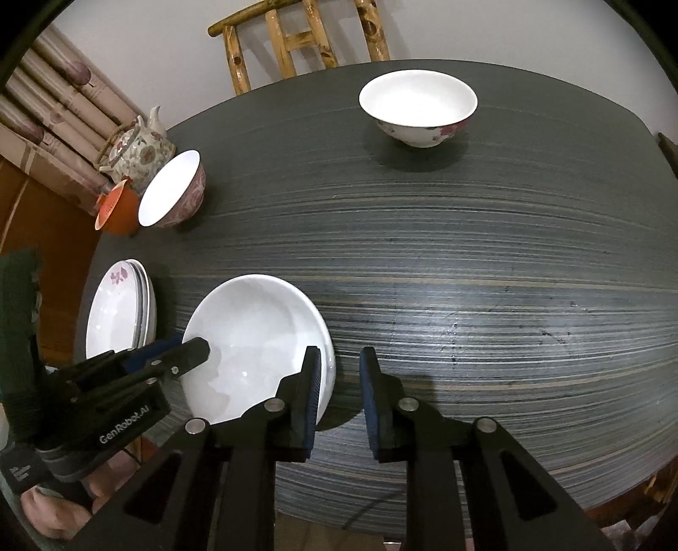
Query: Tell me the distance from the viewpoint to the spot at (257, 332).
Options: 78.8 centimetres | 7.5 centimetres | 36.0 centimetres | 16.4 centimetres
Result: 16.4 centimetres
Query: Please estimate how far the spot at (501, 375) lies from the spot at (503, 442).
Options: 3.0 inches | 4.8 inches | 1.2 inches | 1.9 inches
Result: 4.8 inches
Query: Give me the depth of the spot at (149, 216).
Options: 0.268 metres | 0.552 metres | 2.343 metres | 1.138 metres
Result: 0.268 metres
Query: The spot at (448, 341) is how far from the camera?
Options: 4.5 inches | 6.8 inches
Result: 6.8 inches
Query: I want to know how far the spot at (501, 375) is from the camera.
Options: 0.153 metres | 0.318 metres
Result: 0.153 metres
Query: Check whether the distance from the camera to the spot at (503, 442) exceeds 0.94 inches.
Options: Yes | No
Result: Yes
